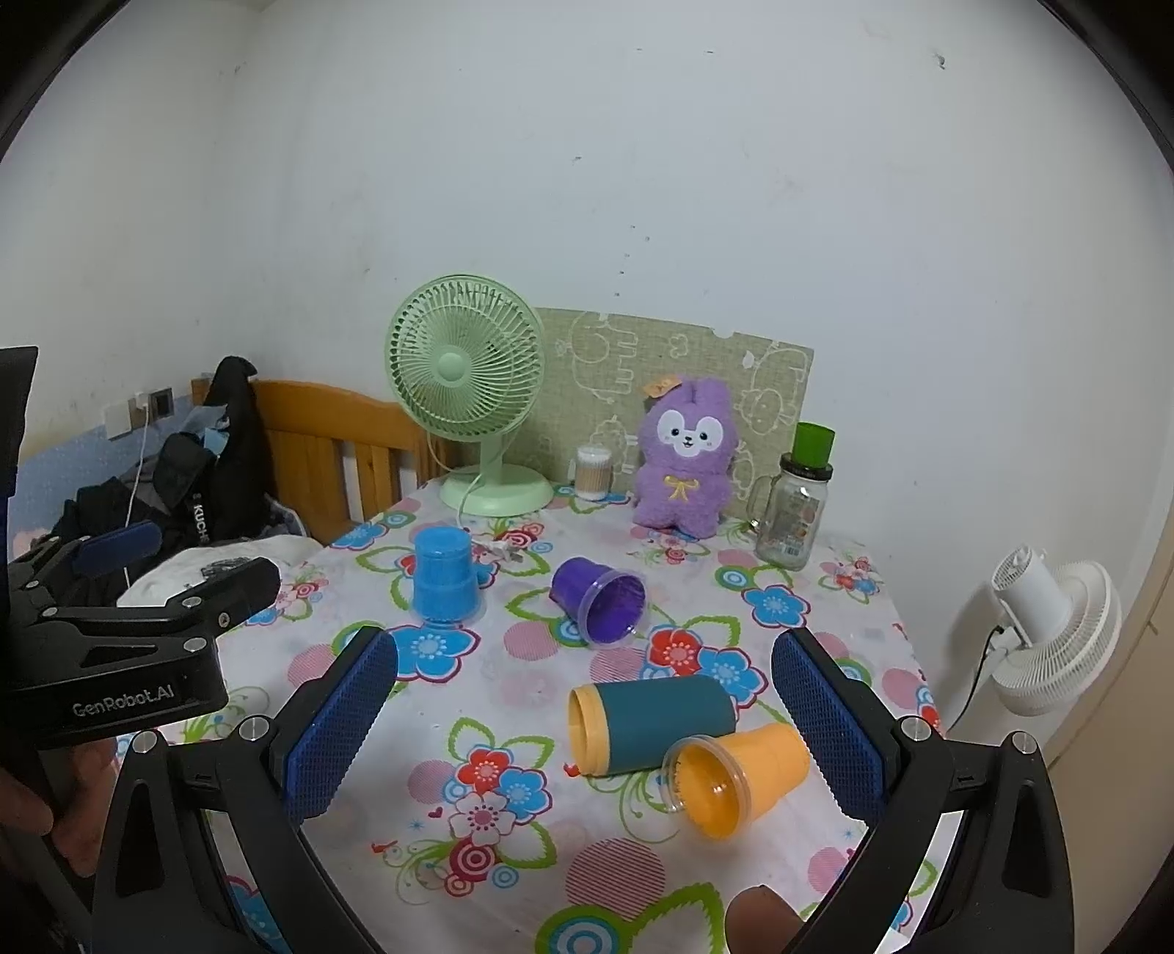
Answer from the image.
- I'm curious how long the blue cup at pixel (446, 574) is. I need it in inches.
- 3.5 in
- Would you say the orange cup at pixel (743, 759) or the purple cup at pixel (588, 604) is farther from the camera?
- The purple cup
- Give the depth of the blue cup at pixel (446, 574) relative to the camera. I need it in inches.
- 15.3 in
